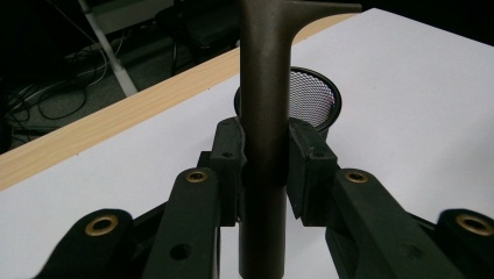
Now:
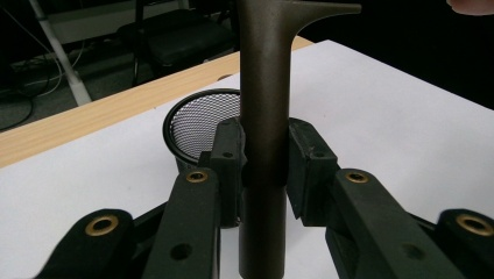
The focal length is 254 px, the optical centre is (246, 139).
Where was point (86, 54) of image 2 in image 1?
[126, 41]
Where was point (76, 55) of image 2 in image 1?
[117, 43]
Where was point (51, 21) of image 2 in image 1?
[95, 13]
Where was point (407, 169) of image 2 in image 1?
[464, 137]
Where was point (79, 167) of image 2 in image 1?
[152, 144]
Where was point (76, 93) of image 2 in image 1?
[120, 80]
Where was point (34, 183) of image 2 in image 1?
[118, 157]
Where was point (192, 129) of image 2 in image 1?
hidden
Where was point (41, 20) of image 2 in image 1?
[86, 13]
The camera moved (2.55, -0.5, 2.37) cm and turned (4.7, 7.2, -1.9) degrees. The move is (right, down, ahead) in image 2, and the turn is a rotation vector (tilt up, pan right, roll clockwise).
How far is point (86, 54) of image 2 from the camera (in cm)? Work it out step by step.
Match in image 1: (126, 41)
Lens distortion: small
Corrected for the turn = (126, 41) rotated by (-4.7, -7.2, 1.9) degrees = (92, 54)
Shift in x = 92 - 86 = 6 px, too small to triangulate
Depth ≈ 174.3 cm
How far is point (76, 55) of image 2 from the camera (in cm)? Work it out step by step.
Match in image 1: (117, 43)
Lens distortion: small
Corrected for the turn = (117, 43) rotated by (-4.7, -7.2, 1.9) degrees = (82, 55)
Shift in x = 82 - 76 = 6 px, too small to triangulate
Depth ≈ 167.9 cm
